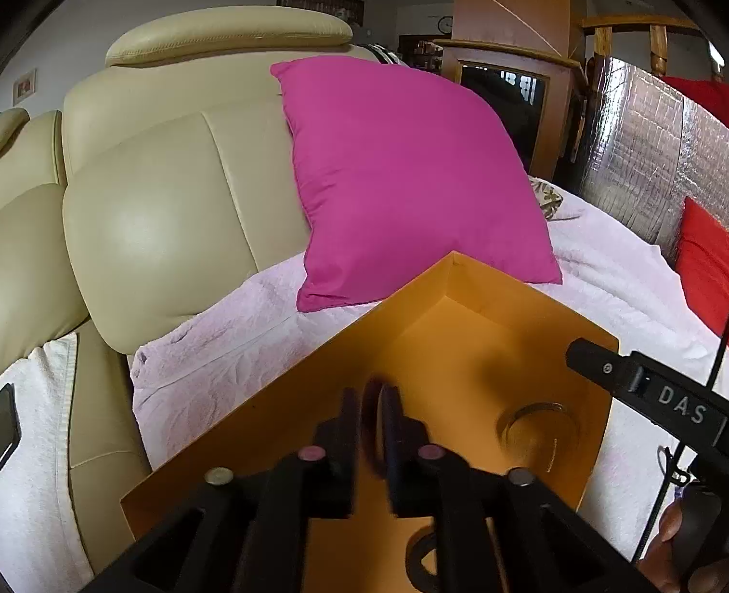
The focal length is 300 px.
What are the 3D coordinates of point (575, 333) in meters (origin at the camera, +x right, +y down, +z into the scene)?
(0.200, 0.031, 0.227)

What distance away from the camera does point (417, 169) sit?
288 millimetres

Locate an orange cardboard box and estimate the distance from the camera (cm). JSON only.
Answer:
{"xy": [290, 423], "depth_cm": 19.6}

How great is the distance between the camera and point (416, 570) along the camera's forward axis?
0.117 m

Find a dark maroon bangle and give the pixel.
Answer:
(369, 423)

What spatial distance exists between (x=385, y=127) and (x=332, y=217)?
4.78 inches

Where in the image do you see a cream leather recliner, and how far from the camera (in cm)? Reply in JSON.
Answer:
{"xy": [150, 206], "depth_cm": 26.2}

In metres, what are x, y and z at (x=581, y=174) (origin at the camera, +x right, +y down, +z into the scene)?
(0.713, -0.421, 0.723)

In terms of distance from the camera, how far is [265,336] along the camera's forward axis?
282 millimetres

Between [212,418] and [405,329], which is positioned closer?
[212,418]

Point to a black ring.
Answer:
(417, 565)

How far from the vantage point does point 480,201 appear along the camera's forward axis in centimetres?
31.2

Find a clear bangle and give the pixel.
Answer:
[540,425]

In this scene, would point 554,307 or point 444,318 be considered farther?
point 444,318

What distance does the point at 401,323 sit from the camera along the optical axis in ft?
0.882

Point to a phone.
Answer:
[3, 425]

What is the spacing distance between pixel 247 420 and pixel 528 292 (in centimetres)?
26.1

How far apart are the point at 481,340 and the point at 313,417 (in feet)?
0.577

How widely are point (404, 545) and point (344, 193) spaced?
11.60 inches

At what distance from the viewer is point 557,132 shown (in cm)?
58.6

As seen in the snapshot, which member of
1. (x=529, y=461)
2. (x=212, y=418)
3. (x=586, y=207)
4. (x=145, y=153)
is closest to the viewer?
(x=529, y=461)

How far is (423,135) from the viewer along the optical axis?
11.74 inches

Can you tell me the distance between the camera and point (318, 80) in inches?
11.47
